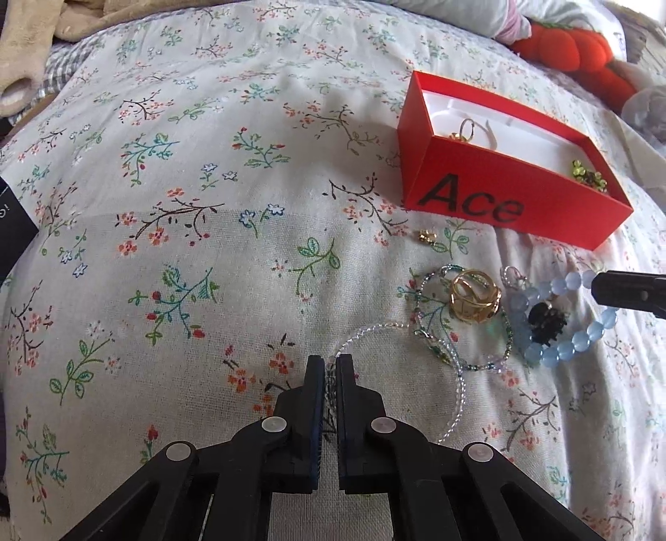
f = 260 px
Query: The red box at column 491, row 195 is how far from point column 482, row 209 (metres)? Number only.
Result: 0.013
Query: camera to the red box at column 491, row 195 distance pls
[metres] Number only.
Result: 0.165
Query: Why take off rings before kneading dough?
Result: So dough doesn't get stuck in them
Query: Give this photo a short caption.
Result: Robot gripper reaching for jewelry on floral fabric
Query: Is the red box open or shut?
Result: Open
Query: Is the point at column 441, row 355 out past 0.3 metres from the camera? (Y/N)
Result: N.
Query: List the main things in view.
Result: Box, bracelets, rings, floral cloth, gripper
